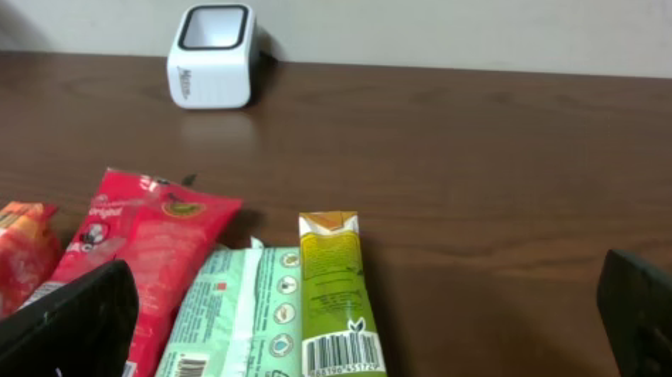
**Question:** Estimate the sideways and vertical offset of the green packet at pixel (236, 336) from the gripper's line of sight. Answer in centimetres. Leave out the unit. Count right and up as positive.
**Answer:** (-6.7, -13.4)

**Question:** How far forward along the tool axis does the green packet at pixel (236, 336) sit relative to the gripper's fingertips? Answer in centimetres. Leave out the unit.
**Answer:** 10.6

